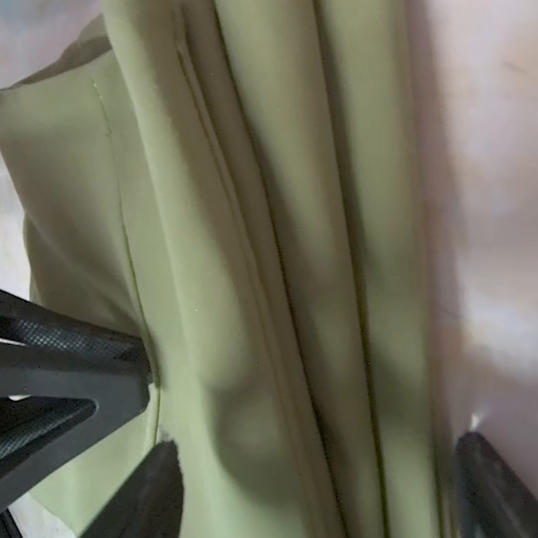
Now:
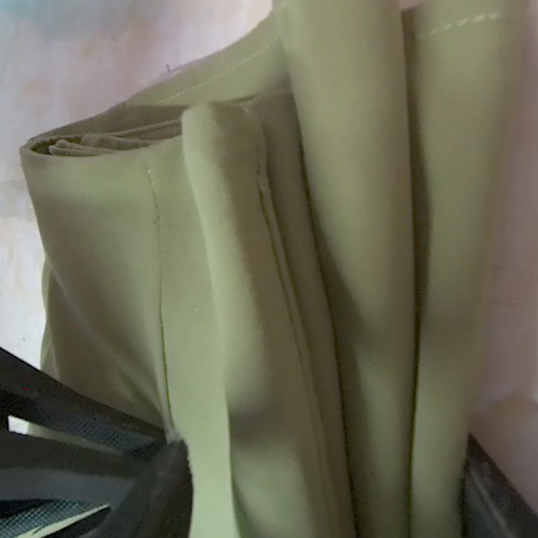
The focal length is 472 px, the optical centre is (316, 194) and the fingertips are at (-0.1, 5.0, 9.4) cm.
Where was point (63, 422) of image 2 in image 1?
[44, 337]
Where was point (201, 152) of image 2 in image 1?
[116, 15]
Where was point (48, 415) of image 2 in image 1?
[29, 332]
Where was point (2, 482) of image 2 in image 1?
out of view
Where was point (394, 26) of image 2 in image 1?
out of view
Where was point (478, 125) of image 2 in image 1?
out of view
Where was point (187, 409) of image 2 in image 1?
[155, 307]
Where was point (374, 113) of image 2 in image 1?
out of view
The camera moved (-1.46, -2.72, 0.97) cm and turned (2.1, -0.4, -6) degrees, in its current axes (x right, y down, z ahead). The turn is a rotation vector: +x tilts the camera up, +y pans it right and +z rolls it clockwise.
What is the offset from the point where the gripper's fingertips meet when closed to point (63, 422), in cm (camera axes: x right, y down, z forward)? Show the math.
Same point in image 1: (44, 337)
Lens distortion: small
Corrected for the turn = (44, 337) rotated by (-2.1, 0.4, 6) degrees = (31, 326)
Disparity in y = 326 - 422 = -96 px
Pixels from centre = 326 - 194 = 132 px
Depth = (focal length · move down - pixels from centre · move ahead) / disparity = (472 · (-2.72) - 132 · 0.97) / (-96) = (-1283.84 - 128.04) / (-96) = -1411.88 / (-96) = 14.7 cm
Right of the camera ≈ -7.9 cm
Down from the camera ≈ 6.7 cm
From the fingertips = (right, down, depth) - fingertips = (-7.9, 6.7, 14.7) - (-0.1, 5.0, 9.4) = (-7.8, 1.7, 5.3) cm
Between the fingers? no
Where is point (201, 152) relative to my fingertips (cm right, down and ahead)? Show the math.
Same point in image 1: (116, 15)
Lens distortion: small
Corrected for the turn = (116, 15) rotated by (-2.1, 0.4, 6) degrees = (141, 16)
Disparity in y = 16 - 152 = -136 px
Pixels from centre = 16 - 194 = -178 px
Depth = (focal length · move down - pixels from centre · move ahead) / disparity = (472 · (-2.72) - (-178) · 0.97) / (-136) = (-1283.84 - (-172.66)) / (-136) = -1111.18 / (-136) = 8.2 cm
Right of the camera = (x - centre x) · depth / focal length = (201 - 316) · 8.2 / 472 = -2.0 cm
Down from the camera = (y - centre y) · depth / focal length = (152 - 194) · 8.2 / 472 = -0.7 cm
From the fingertips = (right, down, depth) - fingertips = (-2.0, -0.7, 8.2) - (-0.1, 5.0, 9.4) = (-1.9, -5.7, -1.2) cm
Between the fingers? no
